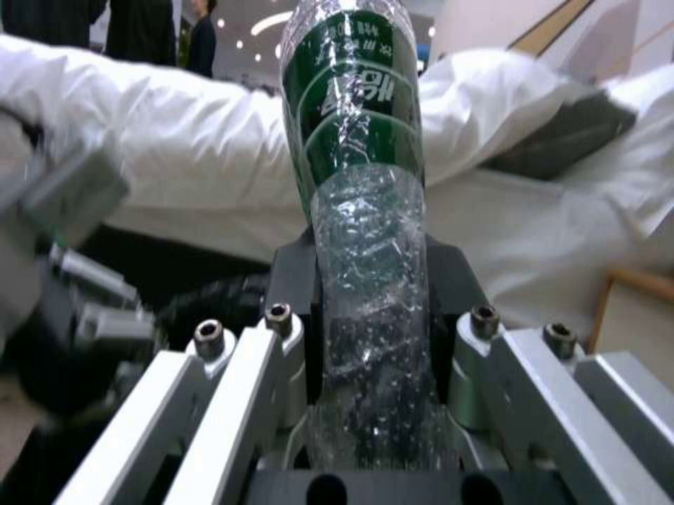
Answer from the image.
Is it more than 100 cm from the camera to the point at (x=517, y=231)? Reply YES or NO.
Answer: NO.
